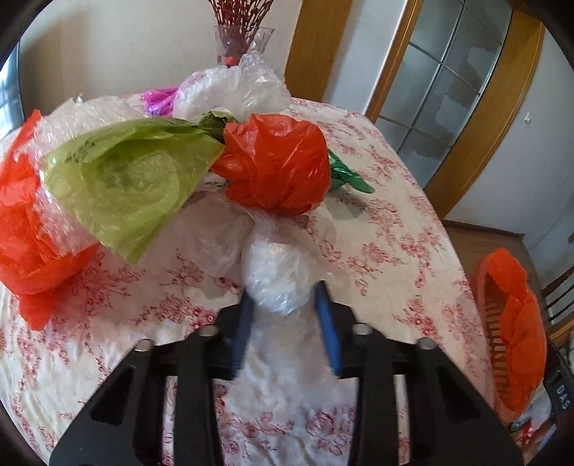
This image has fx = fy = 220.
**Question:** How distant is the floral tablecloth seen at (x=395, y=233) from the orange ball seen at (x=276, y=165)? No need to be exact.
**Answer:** They're about 16 centimetres apart.

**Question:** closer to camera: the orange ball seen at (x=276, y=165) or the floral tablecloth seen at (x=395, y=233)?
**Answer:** Closer: the orange ball

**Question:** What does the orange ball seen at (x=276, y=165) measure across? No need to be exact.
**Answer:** Just about 5 centimetres.

